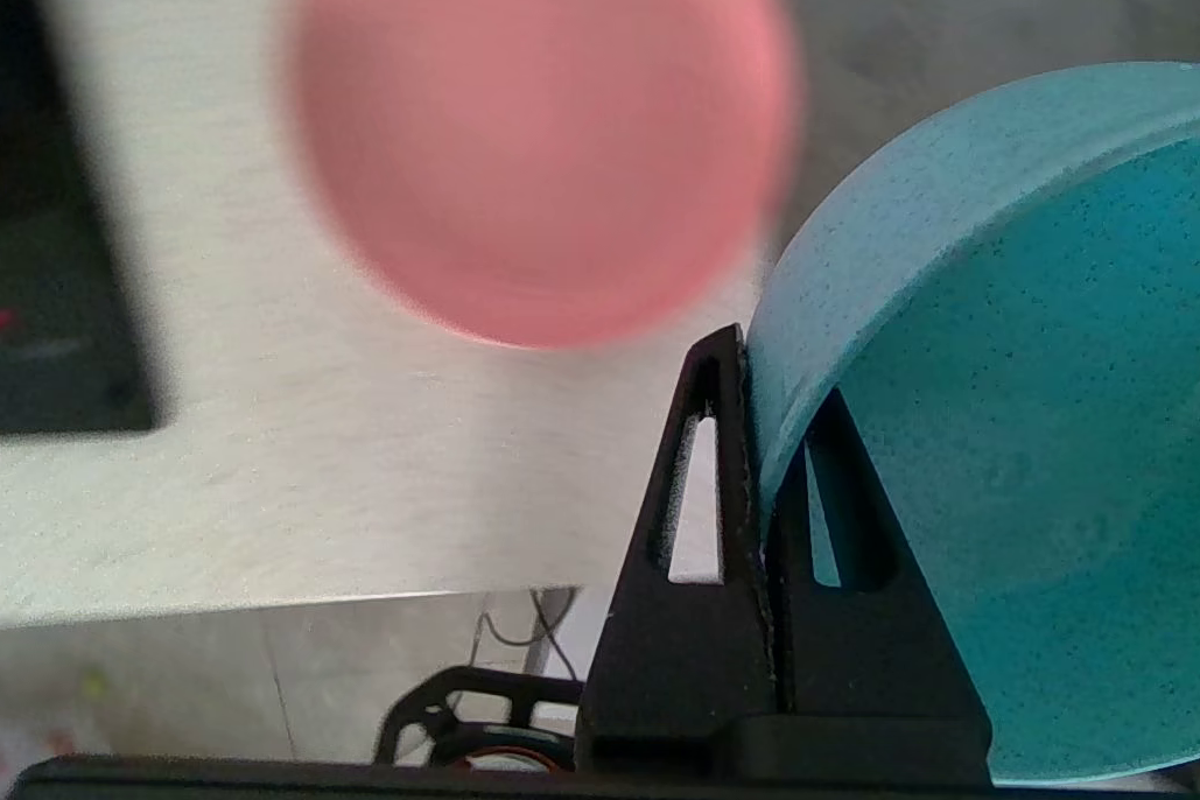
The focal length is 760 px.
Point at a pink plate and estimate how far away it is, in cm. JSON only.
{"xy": [547, 104], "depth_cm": 33.3}
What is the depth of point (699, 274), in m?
0.35
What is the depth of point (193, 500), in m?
0.36
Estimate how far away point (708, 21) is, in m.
0.33
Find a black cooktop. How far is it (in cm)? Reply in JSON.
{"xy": [34, 366], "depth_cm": 33.3}
